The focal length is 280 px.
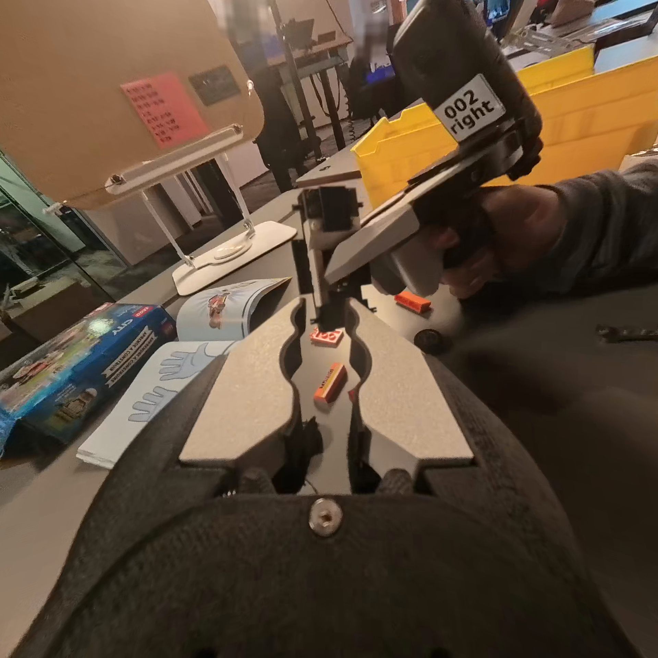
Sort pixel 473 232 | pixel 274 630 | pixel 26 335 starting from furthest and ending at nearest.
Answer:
pixel 26 335 → pixel 473 232 → pixel 274 630

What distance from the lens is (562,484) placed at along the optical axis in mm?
129

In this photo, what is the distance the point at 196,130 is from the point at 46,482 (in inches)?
18.36

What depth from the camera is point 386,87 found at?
334.0 cm

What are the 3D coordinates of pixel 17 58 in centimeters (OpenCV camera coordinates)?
(-35.3, -30.7, 31.3)

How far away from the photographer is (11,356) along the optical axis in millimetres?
2089

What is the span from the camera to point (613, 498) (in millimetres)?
120

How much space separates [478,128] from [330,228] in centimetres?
14.0

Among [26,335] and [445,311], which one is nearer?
[445,311]

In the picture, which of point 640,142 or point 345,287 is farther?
point 640,142

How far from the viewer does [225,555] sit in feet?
0.149

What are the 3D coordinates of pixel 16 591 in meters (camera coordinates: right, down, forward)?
(-0.195, 0.163, 0.172)

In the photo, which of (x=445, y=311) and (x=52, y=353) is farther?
(x=52, y=353)

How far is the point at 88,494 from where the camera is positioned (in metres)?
0.209

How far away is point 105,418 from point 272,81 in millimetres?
2452

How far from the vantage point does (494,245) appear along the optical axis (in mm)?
195

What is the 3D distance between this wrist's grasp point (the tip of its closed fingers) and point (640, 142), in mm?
367

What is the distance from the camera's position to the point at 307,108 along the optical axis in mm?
822

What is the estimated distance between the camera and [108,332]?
312 millimetres

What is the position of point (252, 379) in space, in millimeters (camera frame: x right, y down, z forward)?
(-23, 16, 85)

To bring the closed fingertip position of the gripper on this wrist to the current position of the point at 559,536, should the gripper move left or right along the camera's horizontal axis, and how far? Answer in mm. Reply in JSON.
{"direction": "right", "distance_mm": 43}

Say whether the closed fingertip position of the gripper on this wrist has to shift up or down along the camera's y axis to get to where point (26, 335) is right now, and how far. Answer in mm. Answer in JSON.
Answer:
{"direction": "down", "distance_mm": 66}

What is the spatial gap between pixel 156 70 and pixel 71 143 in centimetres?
15.5

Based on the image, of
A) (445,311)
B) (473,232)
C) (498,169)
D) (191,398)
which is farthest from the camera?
(445,311)

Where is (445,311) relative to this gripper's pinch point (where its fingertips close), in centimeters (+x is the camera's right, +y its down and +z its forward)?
(10.0, 0.0, 8.5)

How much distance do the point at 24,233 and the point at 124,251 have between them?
9.520ft

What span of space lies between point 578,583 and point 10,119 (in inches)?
22.04
